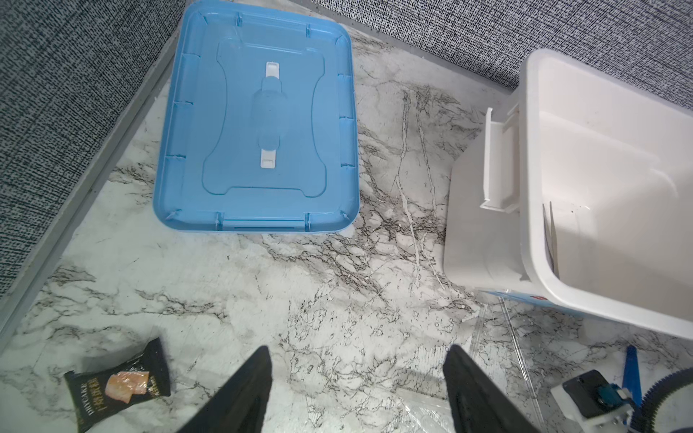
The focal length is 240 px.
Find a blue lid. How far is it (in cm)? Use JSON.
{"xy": [258, 157], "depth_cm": 32.7}
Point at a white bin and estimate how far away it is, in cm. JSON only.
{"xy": [571, 184], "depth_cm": 39.0}
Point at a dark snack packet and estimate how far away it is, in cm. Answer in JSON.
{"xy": [104, 391], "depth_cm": 22.2}
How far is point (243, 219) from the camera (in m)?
0.30
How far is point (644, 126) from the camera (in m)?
0.28
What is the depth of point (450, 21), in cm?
43.2
